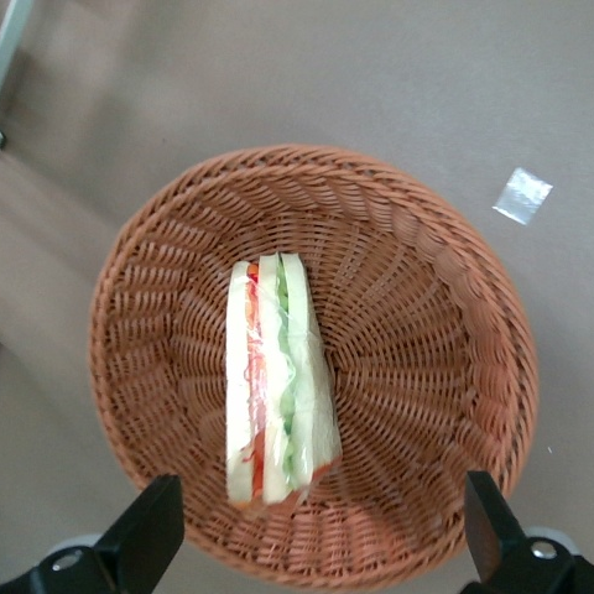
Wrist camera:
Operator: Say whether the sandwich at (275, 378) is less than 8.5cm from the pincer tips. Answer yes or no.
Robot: No.
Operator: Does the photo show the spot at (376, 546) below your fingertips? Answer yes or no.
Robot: Yes.
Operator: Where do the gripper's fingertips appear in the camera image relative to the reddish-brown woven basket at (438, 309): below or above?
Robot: Below.
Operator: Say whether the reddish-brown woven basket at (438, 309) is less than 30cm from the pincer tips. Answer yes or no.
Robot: Yes.
